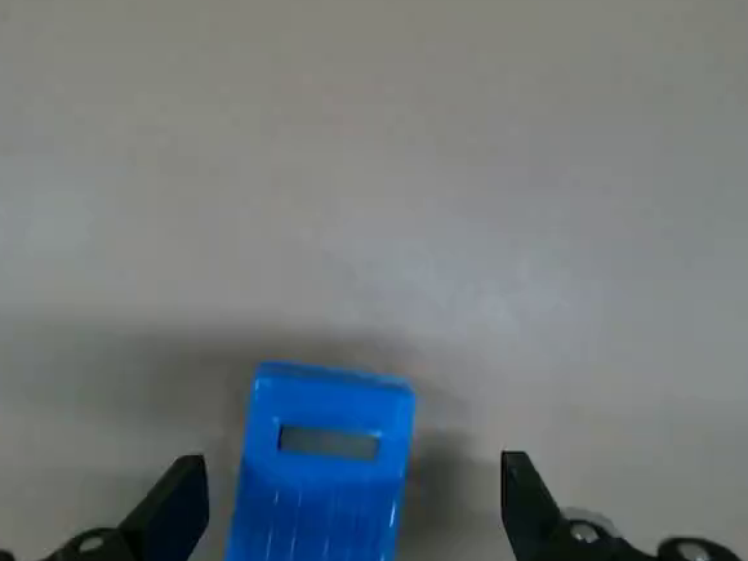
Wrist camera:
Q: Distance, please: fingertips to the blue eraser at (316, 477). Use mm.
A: Roughly 15 mm.
